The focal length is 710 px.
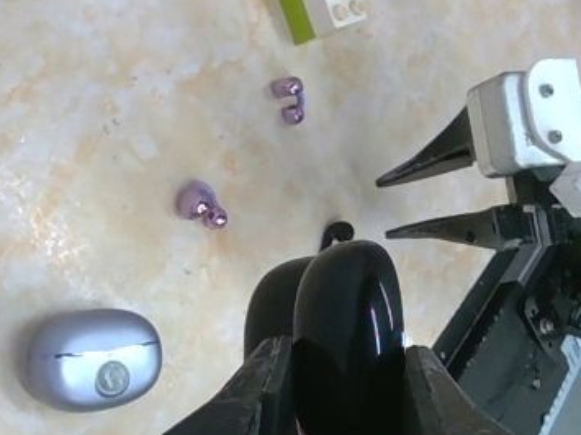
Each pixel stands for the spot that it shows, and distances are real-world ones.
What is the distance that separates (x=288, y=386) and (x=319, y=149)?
1.188 feet

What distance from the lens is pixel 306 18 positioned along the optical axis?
461 millimetres

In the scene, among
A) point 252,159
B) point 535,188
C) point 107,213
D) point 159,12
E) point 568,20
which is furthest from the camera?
point 568,20

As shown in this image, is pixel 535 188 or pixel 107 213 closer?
pixel 535 188

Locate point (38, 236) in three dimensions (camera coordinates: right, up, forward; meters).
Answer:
(-0.121, -0.010, 0.351)

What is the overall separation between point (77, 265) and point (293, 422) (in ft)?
0.826

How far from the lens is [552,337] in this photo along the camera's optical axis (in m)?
0.627

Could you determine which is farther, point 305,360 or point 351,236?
point 351,236

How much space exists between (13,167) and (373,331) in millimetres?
260

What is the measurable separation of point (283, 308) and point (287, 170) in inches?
11.63

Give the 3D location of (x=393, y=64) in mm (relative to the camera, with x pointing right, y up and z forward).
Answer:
(78, 114, 538)

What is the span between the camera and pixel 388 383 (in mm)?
136

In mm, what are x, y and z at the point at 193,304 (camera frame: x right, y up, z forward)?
(-54, -50, 400)

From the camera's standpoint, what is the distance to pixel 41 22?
0.366 meters

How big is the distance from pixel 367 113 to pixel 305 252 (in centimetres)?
12.0

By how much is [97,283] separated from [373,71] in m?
0.265

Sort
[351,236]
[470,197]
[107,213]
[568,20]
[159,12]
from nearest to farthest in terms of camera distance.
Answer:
[107,213], [159,12], [351,236], [470,197], [568,20]

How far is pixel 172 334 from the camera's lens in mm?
390

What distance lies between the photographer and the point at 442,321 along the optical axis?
543mm

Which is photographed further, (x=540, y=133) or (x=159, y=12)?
(x=159, y=12)

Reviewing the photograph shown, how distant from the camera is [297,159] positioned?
46.5cm

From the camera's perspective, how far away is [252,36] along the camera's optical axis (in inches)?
17.85

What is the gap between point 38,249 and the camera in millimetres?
350
